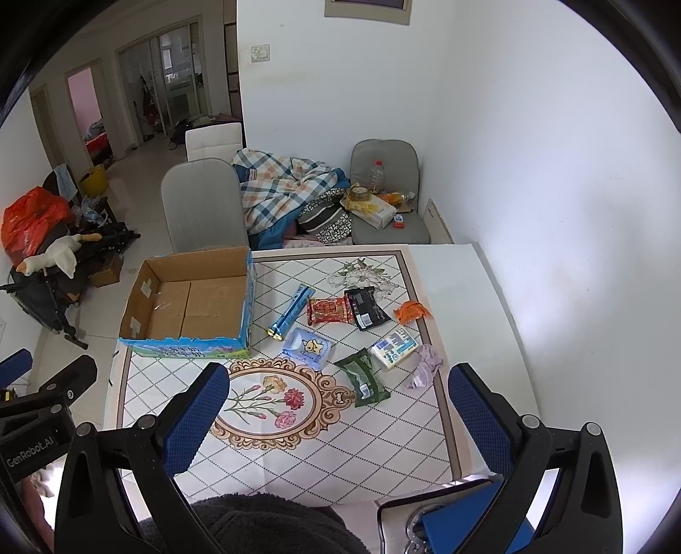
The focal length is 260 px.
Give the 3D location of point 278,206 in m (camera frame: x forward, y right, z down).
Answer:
(1.147, -0.272, -0.380)

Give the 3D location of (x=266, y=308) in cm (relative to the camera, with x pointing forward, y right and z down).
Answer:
(65.2, -18.3, 4.9)

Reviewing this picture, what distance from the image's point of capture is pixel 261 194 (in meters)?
1.151

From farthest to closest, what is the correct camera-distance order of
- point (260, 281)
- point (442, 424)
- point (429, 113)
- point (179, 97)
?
1. point (179, 97)
2. point (429, 113)
3. point (260, 281)
4. point (442, 424)

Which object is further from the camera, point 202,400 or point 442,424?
point 442,424

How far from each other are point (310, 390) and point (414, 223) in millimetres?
1074

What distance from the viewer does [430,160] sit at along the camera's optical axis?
1207mm

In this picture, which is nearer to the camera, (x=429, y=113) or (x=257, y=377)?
(x=257, y=377)

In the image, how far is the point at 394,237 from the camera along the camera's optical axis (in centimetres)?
125.0

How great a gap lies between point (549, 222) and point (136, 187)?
3.641 metres

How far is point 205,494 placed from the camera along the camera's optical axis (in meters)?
0.372

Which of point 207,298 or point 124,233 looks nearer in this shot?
point 207,298

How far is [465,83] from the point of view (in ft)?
2.383

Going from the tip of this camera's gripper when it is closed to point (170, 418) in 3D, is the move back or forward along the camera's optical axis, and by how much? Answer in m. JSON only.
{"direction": "back", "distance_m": 0.060}

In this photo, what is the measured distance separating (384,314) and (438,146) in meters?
0.962

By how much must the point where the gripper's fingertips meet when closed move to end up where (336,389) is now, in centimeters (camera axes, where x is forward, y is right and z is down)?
(41.4, -0.4, 18.0)

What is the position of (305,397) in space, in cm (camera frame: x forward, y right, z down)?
(52.9, -7.0, 23.1)

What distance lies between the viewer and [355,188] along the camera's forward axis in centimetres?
129.0

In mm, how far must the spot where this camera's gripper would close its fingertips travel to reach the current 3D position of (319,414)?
443

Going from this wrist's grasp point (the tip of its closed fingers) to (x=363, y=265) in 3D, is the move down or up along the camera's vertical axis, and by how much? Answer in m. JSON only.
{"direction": "up", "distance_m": 0.106}

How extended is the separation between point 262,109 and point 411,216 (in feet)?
3.189

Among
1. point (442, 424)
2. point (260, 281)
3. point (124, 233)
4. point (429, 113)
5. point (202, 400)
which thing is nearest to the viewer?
point (202, 400)

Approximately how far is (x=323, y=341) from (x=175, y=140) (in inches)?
159.50

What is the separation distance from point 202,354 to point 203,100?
4249mm

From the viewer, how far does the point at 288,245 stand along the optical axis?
1.283 metres

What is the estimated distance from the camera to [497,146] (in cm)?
66.9

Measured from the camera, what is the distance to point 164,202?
922mm
